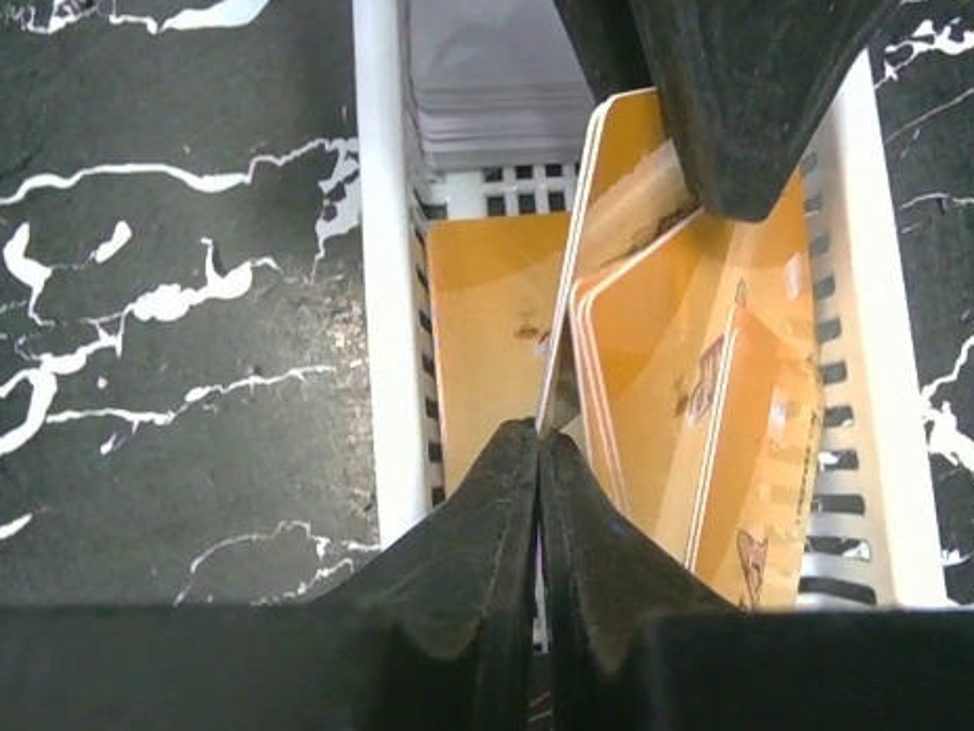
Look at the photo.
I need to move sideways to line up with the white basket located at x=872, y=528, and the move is 69mm to the right.
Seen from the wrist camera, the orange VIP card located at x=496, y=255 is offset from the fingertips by 10mm to the left.
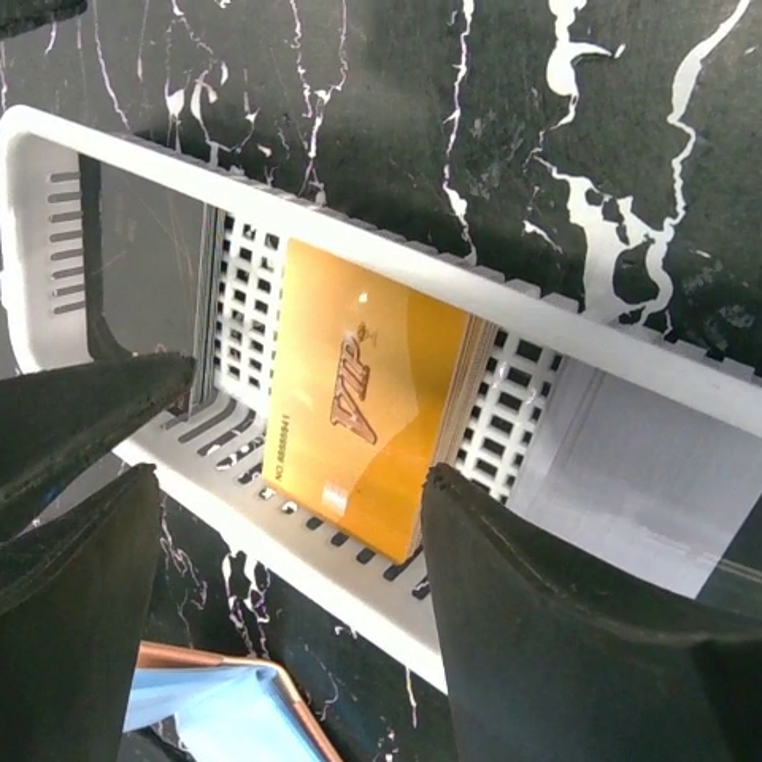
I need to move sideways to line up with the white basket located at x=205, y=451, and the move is 29mm to the left.
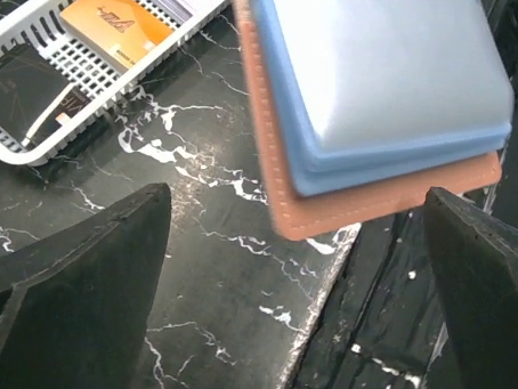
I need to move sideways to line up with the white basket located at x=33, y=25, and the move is 220mm to the left.
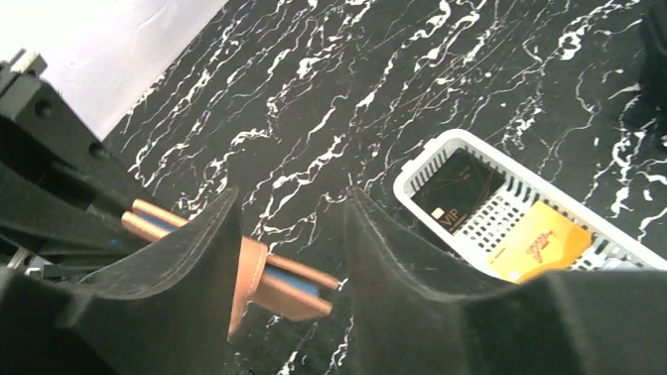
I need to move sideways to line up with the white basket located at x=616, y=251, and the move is 288mm to the right.
